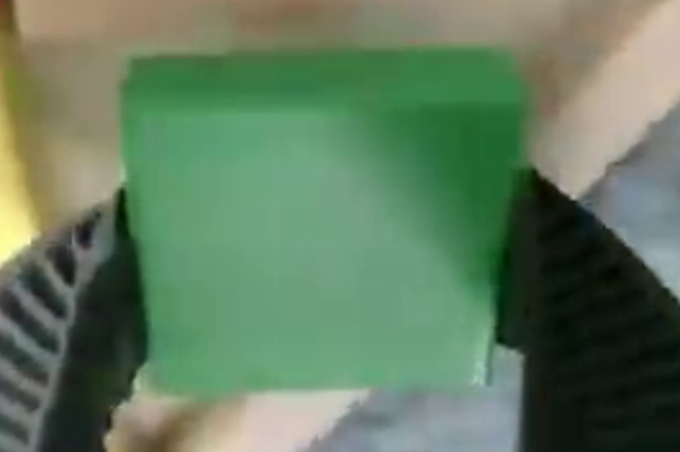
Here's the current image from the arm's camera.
Q1. How far off is the green square from whoever took this picture (centimetres)? Just the number.
A1. 11.2

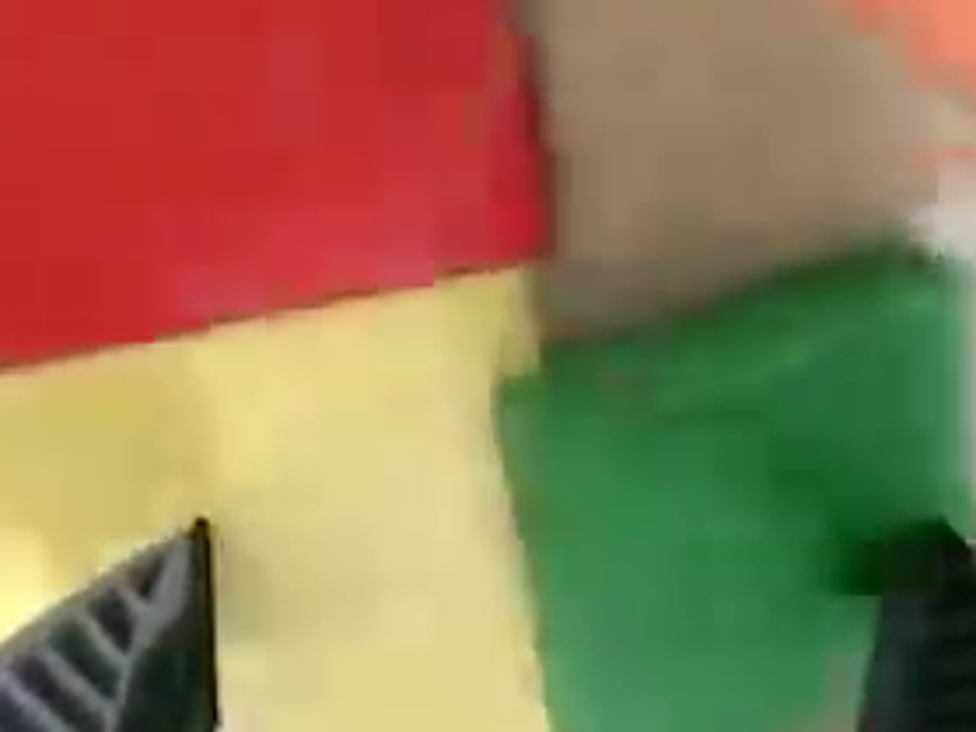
Q2. How far off is the red triangle from whoever took this picture (centimetres)? Just the number.
A2. 10.7

